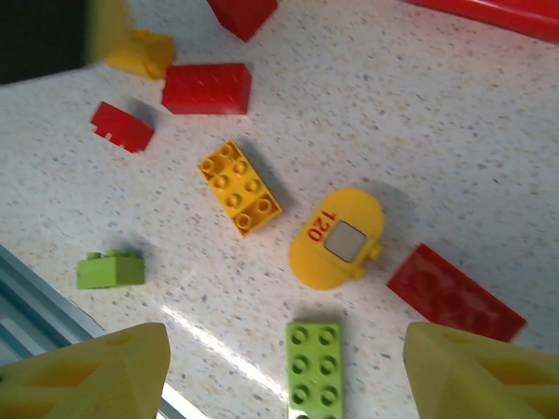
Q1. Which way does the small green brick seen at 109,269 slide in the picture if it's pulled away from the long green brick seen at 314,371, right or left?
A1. left

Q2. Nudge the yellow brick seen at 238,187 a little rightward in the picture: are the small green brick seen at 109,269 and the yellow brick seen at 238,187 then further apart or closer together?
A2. further apart

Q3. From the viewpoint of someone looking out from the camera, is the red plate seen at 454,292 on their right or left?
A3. right

